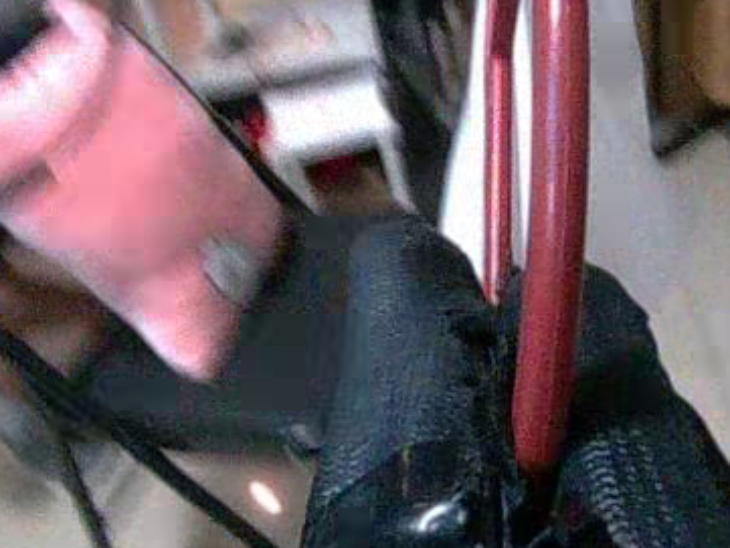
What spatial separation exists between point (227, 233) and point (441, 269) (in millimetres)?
848

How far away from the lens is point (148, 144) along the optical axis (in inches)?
32.93

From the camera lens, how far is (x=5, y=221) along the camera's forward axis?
807 mm

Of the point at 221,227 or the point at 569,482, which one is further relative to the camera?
the point at 221,227

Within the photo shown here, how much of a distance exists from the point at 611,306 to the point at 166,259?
83.3 centimetres

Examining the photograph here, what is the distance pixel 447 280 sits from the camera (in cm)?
8.0

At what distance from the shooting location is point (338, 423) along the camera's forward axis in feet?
0.212

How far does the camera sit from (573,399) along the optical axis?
0.063 metres

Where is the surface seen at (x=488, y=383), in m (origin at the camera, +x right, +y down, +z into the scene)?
(0.010, 0.009, 0.065)

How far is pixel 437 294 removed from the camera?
7.6cm

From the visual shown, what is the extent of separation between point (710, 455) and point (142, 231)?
2.721 ft

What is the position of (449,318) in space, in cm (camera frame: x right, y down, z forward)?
(0.8, 0.4, 7.2)

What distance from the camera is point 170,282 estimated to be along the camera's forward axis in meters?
0.887

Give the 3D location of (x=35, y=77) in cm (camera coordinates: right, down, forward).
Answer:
(-30.1, -18.1, 76.5)

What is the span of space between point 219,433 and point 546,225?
81.9 centimetres

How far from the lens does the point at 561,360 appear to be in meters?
0.061

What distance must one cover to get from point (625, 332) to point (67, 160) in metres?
0.796

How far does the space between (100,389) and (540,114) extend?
3.026 feet

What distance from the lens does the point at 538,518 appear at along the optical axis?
5.9 centimetres
